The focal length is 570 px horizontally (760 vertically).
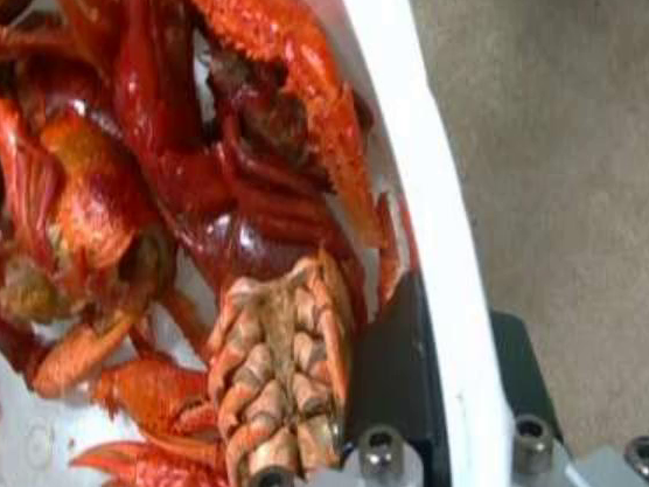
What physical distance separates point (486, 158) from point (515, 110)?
57 mm

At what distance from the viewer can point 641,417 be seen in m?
0.635

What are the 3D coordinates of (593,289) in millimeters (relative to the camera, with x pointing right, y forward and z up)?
(326, 659, -41)

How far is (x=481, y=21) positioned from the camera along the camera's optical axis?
2.356 feet

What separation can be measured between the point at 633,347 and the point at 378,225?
0.616 m

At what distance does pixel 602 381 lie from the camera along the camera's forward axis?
65.6 cm

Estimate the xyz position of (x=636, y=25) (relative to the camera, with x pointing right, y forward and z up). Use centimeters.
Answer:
(37.2, 64.4, 19.5)

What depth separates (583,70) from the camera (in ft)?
2.195

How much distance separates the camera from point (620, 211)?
2.128ft

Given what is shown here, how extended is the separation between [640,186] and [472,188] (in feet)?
0.656

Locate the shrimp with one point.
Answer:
[161, 189]

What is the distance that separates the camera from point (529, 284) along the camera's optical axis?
2.265 feet

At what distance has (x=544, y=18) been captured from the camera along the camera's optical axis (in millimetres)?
688

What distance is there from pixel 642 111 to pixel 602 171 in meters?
0.068

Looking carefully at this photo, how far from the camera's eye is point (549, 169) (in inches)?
26.88
